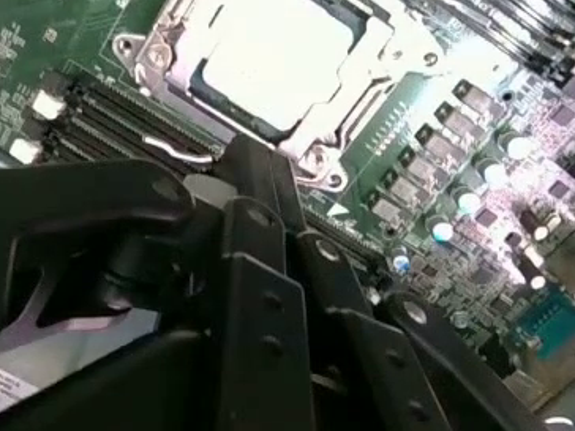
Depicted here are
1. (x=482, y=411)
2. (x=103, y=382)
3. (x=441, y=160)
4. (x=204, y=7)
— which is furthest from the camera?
(x=441, y=160)

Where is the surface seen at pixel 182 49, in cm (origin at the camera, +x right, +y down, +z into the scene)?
(-3.7, -5.9, 21.9)

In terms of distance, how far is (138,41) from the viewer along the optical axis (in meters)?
0.222

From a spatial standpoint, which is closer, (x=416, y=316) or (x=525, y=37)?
(x=416, y=316)

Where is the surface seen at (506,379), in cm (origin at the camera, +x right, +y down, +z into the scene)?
(8.6, 6.6, 26.2)

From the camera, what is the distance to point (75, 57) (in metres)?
0.225

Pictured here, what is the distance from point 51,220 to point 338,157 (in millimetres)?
162

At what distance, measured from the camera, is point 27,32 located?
0.723ft

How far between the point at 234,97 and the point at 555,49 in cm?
11.2

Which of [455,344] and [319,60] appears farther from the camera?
[319,60]

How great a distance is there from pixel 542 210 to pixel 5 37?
0.216 m

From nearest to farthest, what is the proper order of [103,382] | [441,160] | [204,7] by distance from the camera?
[103,382]
[204,7]
[441,160]

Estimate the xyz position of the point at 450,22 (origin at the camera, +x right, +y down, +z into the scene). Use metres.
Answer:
(0.056, -0.067, 0.225)

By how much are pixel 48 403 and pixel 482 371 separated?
81 mm

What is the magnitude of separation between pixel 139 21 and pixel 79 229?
0.148 m

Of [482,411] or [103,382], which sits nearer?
[103,382]

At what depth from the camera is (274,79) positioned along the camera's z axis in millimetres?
223

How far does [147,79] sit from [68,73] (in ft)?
0.101

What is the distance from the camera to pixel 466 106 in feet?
0.771

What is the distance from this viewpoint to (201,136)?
0.786 ft

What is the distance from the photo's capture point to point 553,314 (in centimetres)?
27.2

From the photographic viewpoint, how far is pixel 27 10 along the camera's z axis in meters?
0.217

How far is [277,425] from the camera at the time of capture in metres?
0.072
